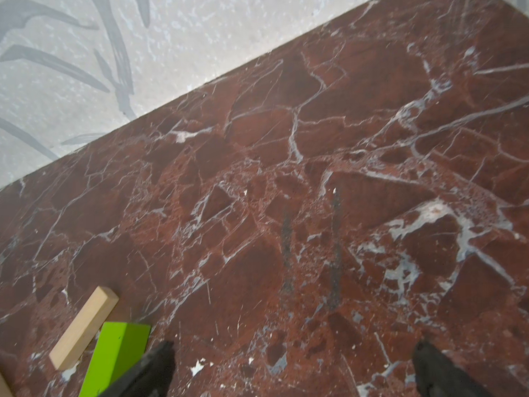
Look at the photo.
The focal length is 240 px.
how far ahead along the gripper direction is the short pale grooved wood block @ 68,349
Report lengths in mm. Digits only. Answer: 104
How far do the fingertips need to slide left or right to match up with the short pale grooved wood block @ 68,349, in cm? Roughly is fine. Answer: 23 to the left
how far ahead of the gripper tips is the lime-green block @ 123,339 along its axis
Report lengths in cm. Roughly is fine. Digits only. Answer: 9
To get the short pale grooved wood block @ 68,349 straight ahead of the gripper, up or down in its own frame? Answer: down
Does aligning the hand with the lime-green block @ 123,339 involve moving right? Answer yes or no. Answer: no
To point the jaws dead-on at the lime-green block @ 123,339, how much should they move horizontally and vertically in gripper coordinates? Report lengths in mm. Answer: 149 to the left and 103 down
